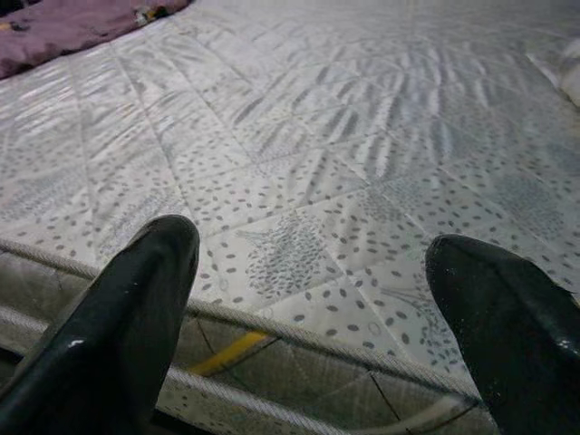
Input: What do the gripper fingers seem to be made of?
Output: Shiny dark plastic or rubber
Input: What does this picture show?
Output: It shows a bare, pale quilted mattress with a grey leaf-like pattern, seen between two dark gripper fingers.
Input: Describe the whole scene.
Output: A light-coloured mattress with a quilted surface and a grey speckled pattern fills most of the view, with its corded edge running across the lower part. Two dark, shiny gripper fingers reach in from the bottom corners. A purple cloth lies at the top left, and part of something white shows at the right edge.
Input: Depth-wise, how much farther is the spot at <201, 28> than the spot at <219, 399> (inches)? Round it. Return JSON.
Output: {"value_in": 24}
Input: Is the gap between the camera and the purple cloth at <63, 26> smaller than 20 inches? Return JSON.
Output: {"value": false}
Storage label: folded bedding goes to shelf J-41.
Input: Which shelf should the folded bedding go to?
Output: Shelf J-41
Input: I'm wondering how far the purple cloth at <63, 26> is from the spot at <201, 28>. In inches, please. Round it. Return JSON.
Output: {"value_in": 13}
